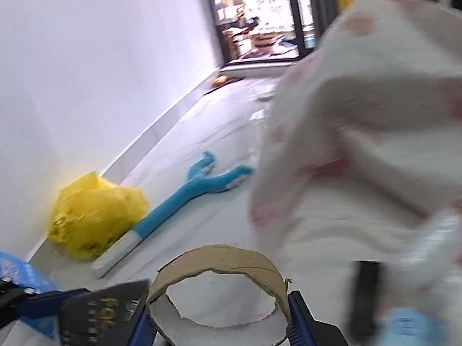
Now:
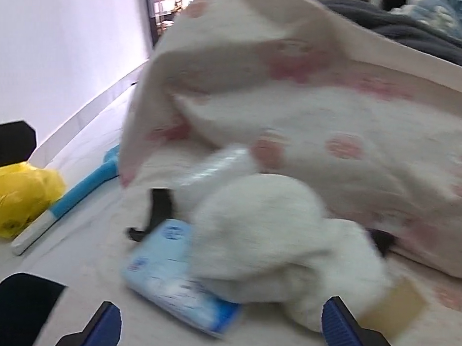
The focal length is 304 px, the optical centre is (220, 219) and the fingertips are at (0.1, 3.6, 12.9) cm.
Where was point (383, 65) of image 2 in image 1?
out of view
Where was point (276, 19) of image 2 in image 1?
[454, 49]
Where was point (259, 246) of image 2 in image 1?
out of view
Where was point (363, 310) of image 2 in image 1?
out of view
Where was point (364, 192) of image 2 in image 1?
out of view
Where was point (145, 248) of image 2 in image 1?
out of view
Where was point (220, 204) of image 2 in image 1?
out of view
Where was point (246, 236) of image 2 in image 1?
out of view
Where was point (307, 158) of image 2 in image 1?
out of view
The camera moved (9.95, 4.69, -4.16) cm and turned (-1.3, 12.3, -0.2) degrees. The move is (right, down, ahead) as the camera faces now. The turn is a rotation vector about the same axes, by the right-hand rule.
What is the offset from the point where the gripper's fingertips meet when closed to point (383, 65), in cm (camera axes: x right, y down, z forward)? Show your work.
In image 1: out of view, so can't triangulate
Estimated depth ≈ 20.2 cm
Right of the camera ≈ 13.5 cm
Down from the camera ≈ -12.9 cm
Offset = (right, down, depth) − fingertips = (13.5, -12.9, 20.2) − (0.1, 3.6, 12.9) = (13.4, -16.5, 7.3) cm
Between the fingers? no
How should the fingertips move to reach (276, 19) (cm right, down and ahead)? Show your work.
In image 1: (454, 49)
Lens distortion: too large to triangulate
Estimated depth ≈ 24.0 cm
Right of the camera ≈ 5.3 cm
Down from the camera ≈ -19.1 cm
Offset = (right, down, depth) − fingertips = (5.3, -19.1, 24.0) − (0.1, 3.6, 12.9) = (5.2, -22.7, 11.1) cm
Between the fingers? no
